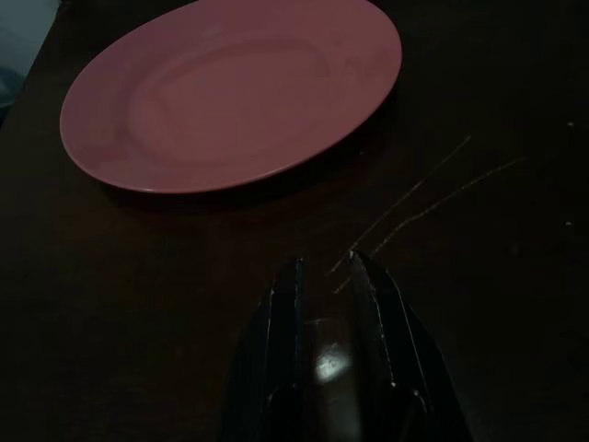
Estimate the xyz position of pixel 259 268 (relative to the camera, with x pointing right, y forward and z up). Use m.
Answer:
(-0.014, 0.143, -0.019)

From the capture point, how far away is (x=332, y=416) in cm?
10.2

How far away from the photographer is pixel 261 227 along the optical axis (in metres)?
0.154

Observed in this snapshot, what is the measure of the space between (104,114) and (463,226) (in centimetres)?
19.2

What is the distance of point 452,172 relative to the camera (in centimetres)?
15.4

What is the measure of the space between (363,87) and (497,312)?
0.368ft

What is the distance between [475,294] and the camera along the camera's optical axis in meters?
0.122

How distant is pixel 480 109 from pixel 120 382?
0.616ft

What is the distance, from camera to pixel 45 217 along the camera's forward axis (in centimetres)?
18.1

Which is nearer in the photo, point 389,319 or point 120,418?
point 389,319

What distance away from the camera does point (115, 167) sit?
0.174 metres

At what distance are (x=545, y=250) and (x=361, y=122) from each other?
83 mm

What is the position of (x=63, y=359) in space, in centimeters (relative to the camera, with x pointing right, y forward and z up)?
(-8.4, 13.3, -5.1)

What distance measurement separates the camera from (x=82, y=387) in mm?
126

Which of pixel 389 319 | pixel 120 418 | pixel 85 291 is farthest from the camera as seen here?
pixel 85 291

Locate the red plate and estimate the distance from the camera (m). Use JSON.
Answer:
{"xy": [230, 91], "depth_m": 0.213}

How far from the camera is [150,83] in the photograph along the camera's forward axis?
0.230 metres

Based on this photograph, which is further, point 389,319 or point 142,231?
point 142,231
